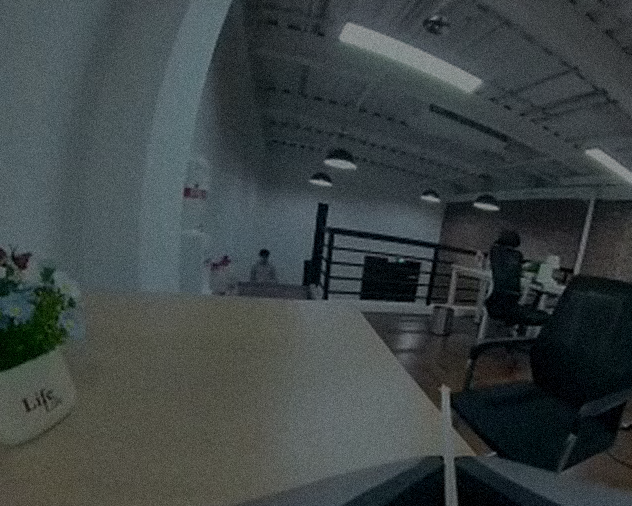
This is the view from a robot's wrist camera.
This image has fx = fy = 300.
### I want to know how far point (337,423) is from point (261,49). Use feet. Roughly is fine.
It comes to 11 ft.

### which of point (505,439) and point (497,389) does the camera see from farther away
Point (497,389).

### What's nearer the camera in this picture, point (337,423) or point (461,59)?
Pretty sure it's point (337,423).

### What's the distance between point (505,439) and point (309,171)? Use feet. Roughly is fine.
Around 16 ft, point to point.

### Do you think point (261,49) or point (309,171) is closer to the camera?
Point (261,49) is nearer the lens.

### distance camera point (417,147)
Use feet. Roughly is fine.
Somewhere near 14 ft.

